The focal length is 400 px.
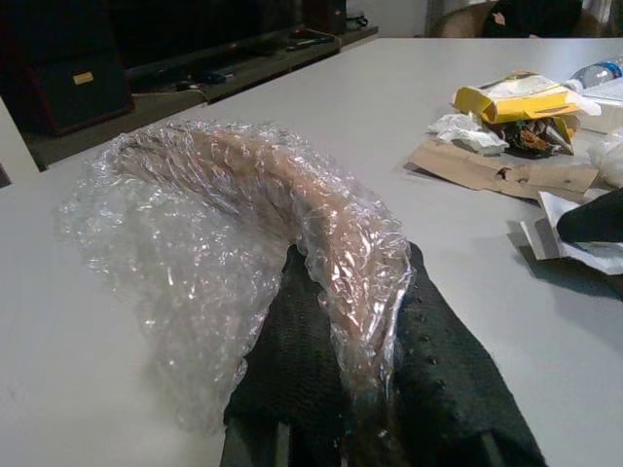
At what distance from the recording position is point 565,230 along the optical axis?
0.249 metres

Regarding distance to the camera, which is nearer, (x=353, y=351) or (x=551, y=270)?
(x=353, y=351)

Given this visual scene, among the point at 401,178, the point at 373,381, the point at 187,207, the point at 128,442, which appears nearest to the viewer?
the point at 373,381

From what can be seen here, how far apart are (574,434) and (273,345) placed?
18.7 cm

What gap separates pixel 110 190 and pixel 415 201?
0.289 meters

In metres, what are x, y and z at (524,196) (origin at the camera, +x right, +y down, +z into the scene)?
(0.187, -0.033, 0.354)

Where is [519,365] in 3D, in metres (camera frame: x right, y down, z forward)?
(0.109, 0.071, 0.212)

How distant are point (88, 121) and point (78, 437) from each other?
1.014m

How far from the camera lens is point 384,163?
440 mm

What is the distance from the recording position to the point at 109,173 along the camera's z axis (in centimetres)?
12.5

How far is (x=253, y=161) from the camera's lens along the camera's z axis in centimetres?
9.9

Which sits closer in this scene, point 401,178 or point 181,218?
point 181,218

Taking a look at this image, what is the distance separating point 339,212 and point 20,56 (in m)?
1.079

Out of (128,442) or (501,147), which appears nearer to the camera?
(128,442)

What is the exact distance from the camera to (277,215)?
3.92 inches

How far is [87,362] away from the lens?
0.238m

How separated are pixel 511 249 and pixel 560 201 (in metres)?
0.048

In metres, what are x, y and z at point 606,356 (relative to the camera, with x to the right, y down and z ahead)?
(0.156, 0.066, 0.212)

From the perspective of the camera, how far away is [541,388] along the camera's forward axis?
199 mm

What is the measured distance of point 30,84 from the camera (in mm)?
891

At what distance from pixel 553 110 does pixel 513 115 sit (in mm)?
37

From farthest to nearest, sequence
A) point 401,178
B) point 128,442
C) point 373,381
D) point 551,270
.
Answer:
point 401,178 > point 551,270 > point 128,442 > point 373,381

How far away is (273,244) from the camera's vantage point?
11.0 centimetres
